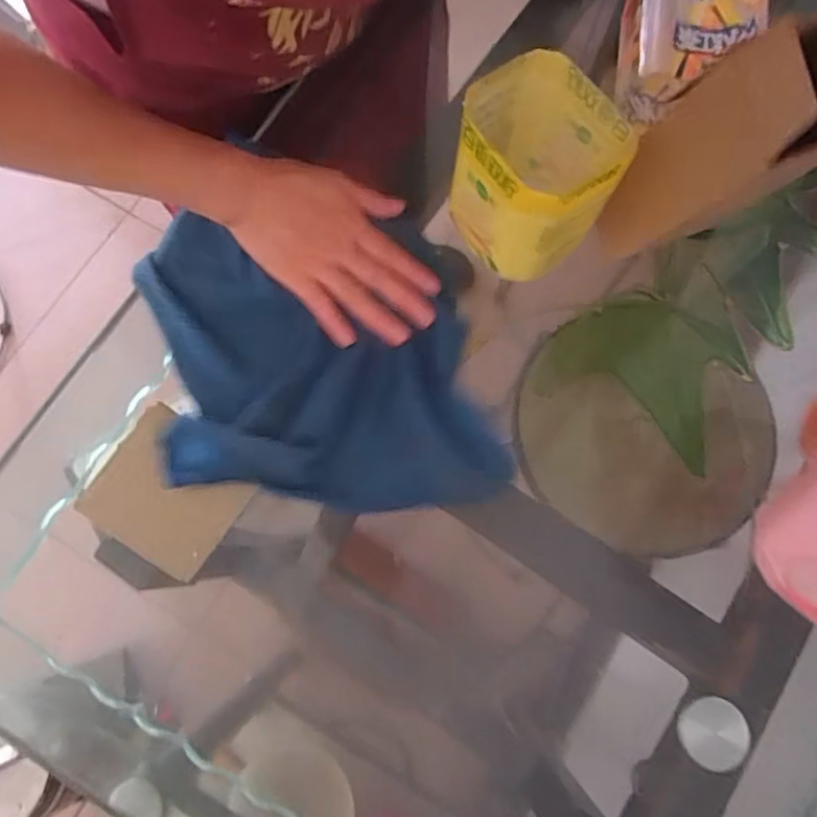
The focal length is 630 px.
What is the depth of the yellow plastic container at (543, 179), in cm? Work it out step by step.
Edge pixels: (463, 241), (608, 96)
Actual size ≈ 14.1 cm
Size in pixels = √((608 − 463)² + (241 − 96)²) = 205 px
Distance = focal length × actual size ÷ size in pixels = 630 × 14.1 ÷ 205 = 43.3 cm
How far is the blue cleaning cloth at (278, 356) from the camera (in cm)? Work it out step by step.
Edge pixels: (165, 463), (515, 465)
Actual size ≈ 25.2 cm
Size in pixels = √((515 − 165)² + (465 − 463)²) = 350 px
Distance = focal length × actual size ÷ size in pixels = 630 × 25.2 ÷ 350 = 45.4 cm
